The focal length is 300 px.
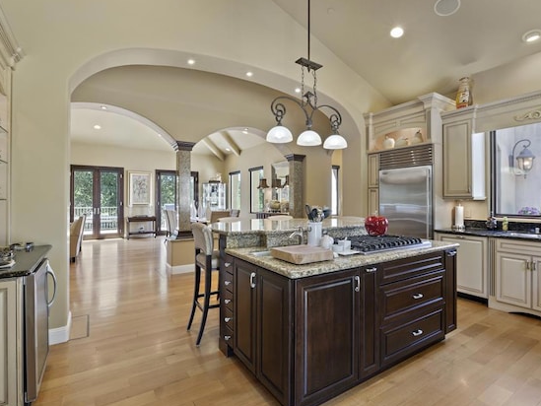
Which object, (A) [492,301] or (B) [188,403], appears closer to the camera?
(B) [188,403]

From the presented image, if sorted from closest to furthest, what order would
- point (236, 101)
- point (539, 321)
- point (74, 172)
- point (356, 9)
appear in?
1. point (539, 321)
2. point (356, 9)
3. point (236, 101)
4. point (74, 172)

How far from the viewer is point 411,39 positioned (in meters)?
3.86

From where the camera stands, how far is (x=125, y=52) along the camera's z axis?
10.2ft

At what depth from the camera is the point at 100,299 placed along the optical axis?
13.1 feet

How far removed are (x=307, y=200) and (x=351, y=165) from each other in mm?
1845

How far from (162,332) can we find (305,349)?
72.9 inches

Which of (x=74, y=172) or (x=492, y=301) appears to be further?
(x=74, y=172)

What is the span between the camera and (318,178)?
22.5ft

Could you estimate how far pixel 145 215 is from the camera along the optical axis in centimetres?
1031

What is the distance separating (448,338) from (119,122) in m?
8.69

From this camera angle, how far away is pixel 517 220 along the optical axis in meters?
3.76

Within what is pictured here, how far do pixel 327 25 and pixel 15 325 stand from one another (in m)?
4.56

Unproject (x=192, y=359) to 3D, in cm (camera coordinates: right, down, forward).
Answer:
(-64, 130, 250)

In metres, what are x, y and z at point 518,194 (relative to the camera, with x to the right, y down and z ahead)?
(3.28, -0.11, 3.82)

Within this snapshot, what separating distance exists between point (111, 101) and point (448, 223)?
5.32m

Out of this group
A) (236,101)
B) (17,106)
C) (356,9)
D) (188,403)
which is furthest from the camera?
(236,101)

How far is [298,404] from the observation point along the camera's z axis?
1744mm

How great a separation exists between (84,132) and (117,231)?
3236mm

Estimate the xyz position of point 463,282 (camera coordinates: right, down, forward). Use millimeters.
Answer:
(2527, 1036, 3799)

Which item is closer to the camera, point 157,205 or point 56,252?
point 56,252

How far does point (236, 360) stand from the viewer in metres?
2.47

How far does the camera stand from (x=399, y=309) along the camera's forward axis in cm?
223
